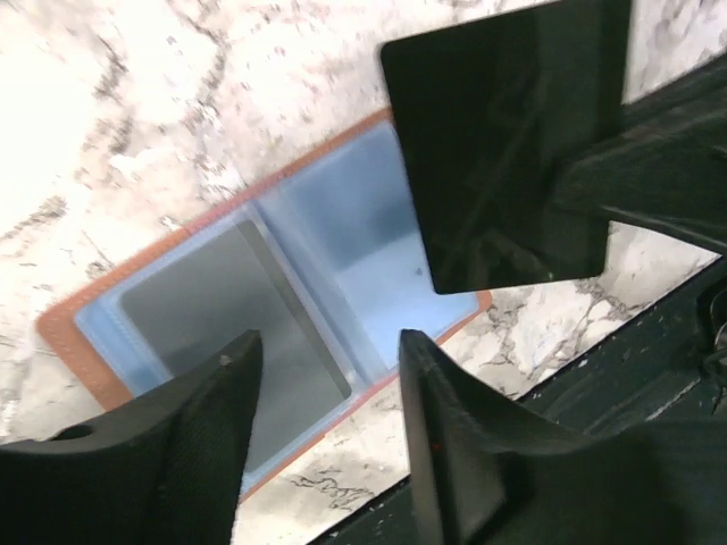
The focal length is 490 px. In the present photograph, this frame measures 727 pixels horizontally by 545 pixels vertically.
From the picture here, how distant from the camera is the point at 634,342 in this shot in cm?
29.2

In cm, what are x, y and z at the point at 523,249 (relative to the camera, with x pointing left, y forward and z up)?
(-4.6, 14.3, 0.7)

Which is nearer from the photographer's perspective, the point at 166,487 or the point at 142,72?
the point at 166,487

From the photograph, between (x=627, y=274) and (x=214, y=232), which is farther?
(x=627, y=274)

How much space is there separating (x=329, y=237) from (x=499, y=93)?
0.10 m

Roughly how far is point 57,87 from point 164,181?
4.3 cm

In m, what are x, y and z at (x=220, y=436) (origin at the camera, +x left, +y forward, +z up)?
(0.030, 0.104, -0.035)

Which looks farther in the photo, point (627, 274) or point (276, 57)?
point (627, 274)

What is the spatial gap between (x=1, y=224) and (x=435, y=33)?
0.15 metres

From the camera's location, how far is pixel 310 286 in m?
0.20

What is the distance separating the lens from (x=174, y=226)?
0.586ft

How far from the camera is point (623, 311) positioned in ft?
0.93

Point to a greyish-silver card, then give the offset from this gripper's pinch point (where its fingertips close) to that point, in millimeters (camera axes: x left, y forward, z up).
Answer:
(222, 308), offset (43, 35, 7)

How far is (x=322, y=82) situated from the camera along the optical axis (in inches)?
7.68

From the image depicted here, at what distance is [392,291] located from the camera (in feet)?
0.70

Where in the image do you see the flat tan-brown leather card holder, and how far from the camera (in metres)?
[323,274], 0.200 metres

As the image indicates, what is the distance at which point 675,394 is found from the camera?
310 millimetres

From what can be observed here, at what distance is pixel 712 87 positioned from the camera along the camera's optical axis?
0.374ft

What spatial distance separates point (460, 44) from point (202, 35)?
10.9 cm
